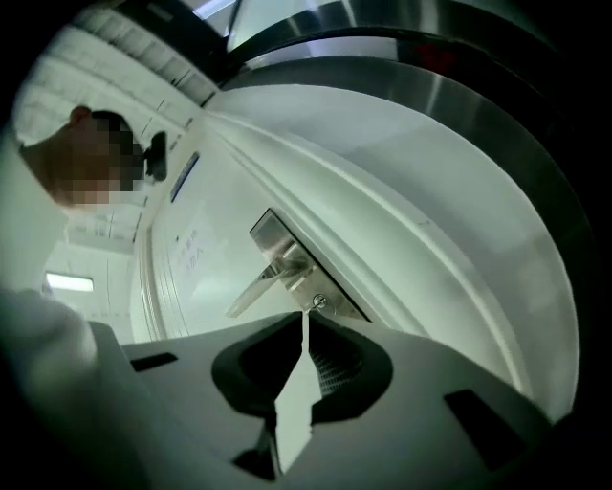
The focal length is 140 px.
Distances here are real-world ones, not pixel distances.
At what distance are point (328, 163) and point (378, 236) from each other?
0.119 metres

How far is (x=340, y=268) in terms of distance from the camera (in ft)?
0.581

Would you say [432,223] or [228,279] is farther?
[228,279]

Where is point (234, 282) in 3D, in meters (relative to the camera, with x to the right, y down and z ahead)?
(-0.156, 0.086, 0.290)

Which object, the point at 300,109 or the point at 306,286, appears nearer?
the point at 306,286

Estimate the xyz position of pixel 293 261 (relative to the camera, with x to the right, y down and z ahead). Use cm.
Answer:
(-2.1, 2.9, 22.7)

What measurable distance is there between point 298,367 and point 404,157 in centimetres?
36.5

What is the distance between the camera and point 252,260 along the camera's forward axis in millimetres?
277

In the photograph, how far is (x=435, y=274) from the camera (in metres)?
0.116

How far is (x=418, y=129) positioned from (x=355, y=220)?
0.193 m

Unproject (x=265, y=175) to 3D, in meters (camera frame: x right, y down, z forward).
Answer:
(-0.078, -0.129, 0.256)

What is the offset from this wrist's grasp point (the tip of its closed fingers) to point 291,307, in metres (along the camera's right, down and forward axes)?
(-0.018, 0.054, 0.120)

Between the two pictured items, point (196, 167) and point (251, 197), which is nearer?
point (251, 197)

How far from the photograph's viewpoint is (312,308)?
20.4cm

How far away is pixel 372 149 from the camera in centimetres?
18.2

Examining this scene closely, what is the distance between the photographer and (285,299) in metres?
0.234

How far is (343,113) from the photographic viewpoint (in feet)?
0.707

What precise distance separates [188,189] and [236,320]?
0.586m

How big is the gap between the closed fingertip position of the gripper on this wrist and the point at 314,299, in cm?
10.4

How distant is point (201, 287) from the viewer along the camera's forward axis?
0.344 metres

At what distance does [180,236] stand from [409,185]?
27.20 inches

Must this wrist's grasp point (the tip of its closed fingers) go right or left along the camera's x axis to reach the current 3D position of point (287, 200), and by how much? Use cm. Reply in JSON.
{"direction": "left", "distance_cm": 2.4}

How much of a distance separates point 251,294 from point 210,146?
2.233 feet

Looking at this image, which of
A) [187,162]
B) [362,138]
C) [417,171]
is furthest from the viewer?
[187,162]

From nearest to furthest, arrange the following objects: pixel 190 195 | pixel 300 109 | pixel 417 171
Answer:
pixel 417 171, pixel 300 109, pixel 190 195

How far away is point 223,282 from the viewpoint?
0.306 meters

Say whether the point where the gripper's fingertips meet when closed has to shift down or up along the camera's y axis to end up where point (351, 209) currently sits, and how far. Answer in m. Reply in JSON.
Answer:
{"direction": "up", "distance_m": 0.094}
